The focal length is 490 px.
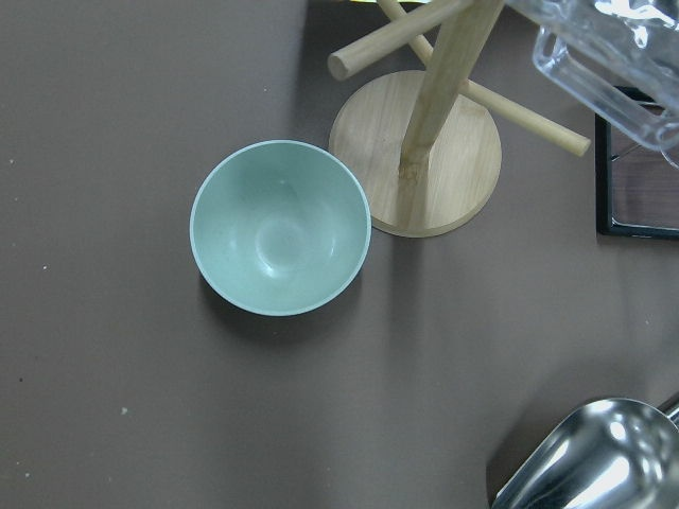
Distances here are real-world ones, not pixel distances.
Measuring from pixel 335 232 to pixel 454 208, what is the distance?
0.345 ft

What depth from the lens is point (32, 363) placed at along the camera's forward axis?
1.317ft

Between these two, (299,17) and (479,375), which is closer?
(479,375)

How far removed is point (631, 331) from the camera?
41.3 centimetres

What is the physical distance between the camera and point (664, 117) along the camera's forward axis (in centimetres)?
19.2

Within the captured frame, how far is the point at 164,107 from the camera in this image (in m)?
0.44

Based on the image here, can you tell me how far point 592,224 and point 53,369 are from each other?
18.56 inches

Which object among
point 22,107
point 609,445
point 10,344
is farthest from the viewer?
point 22,107

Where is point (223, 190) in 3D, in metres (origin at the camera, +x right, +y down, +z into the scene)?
(-0.092, -0.049, 0.383)

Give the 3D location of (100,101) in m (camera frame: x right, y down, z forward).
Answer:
(-0.217, -0.137, 0.441)

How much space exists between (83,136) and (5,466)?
0.919ft

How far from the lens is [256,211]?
409 millimetres

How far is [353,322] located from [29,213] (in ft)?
0.97

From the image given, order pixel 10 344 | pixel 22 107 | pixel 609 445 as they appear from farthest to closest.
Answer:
pixel 22 107, pixel 10 344, pixel 609 445

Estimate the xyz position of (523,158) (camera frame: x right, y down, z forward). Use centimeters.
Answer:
(16.3, -8.4, 43.8)

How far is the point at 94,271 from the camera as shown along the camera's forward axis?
41.5 cm

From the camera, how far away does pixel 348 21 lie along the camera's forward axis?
1.504ft

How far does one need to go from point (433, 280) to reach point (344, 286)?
97 mm

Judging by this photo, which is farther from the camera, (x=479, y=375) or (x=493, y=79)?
(x=493, y=79)

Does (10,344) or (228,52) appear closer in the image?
(10,344)

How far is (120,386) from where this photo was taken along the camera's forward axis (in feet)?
1.31

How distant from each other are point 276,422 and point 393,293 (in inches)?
5.60

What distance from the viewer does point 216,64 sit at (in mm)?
449
